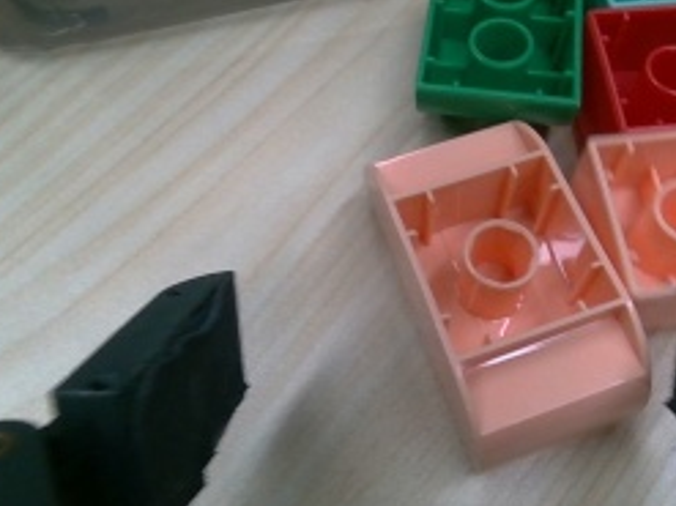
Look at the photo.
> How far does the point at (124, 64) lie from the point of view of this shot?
I'd say 6.3 inches.
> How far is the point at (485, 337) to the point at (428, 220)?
About 1.0 inches apart.
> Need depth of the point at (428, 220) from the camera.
The point at (428, 220) sits about 4.3 inches away.
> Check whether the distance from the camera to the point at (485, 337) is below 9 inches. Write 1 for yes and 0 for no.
1
